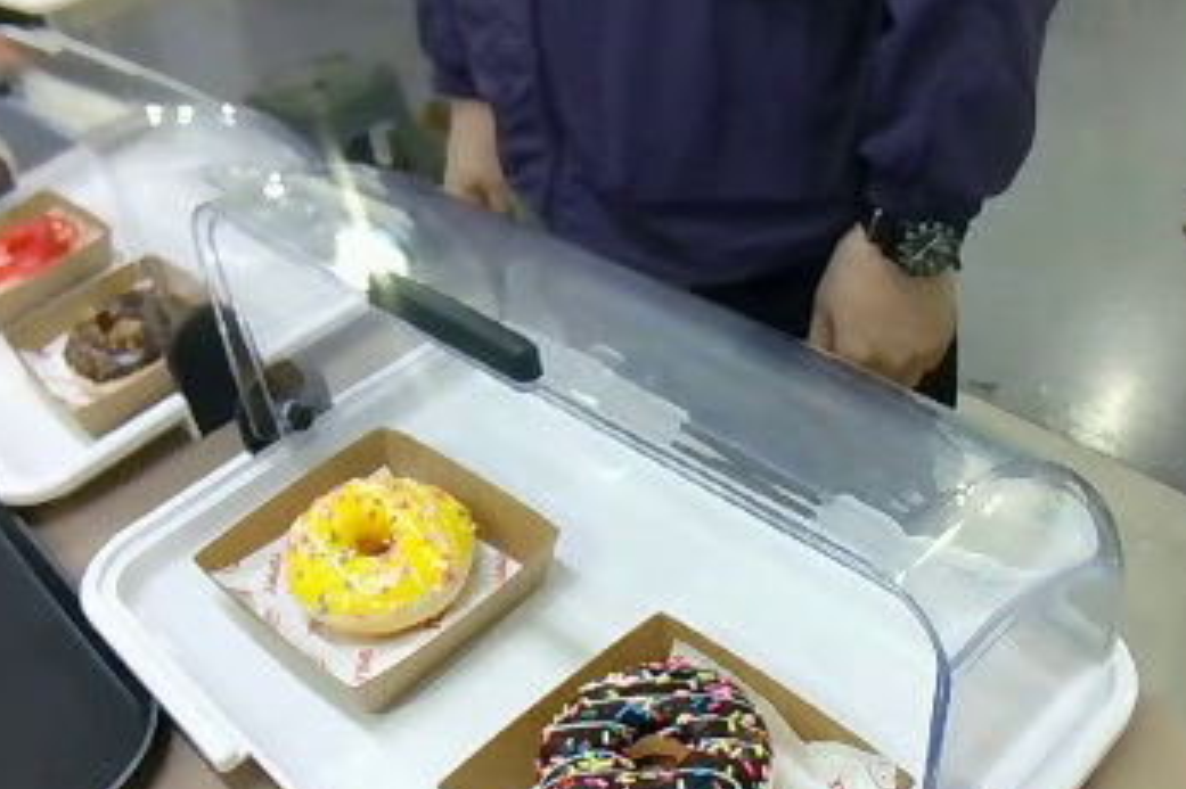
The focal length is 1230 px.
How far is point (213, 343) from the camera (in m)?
0.708
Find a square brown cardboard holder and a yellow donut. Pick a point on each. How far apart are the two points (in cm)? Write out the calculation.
Square brown cardboard holder: at (504, 517), depth ≈ 60.6 cm
Yellow donut: at (381, 551), depth ≈ 60.4 cm
Offset in the image plane ≈ 6.4 cm
Depth offset = 60.6 − 60.4 = 0.2 cm
Straight-line distance = √(offset in the image plane² + depth offset²) = √(6.4² + 0.2²) = 6.4 cm
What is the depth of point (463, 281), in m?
0.496
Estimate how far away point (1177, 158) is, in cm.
264.3
